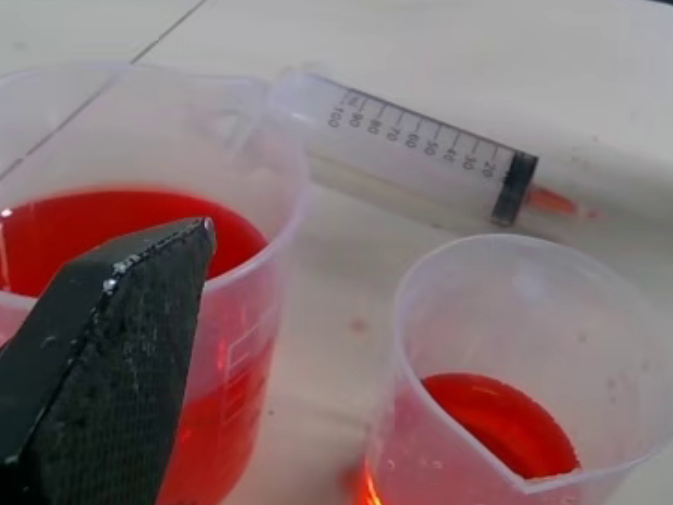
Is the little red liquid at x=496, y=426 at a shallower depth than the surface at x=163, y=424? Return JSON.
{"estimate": false}

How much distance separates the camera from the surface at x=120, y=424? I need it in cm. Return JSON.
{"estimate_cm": 7.4}

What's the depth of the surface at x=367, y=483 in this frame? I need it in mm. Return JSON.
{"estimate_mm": 215}

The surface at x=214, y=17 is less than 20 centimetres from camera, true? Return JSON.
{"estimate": false}

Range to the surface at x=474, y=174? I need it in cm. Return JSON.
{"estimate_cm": 34.2}

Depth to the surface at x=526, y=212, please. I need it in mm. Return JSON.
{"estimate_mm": 352}

